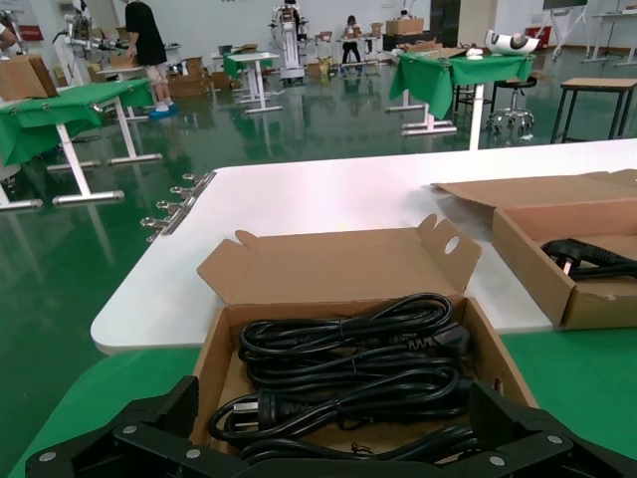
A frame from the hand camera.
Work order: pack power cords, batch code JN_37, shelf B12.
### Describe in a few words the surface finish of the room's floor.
Smooth and glossy, with reflections

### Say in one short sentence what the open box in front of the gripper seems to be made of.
It seems to be made of cardboard.

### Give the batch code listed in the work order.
JN_37

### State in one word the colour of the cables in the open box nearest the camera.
Black

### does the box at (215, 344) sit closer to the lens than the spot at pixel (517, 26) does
yep

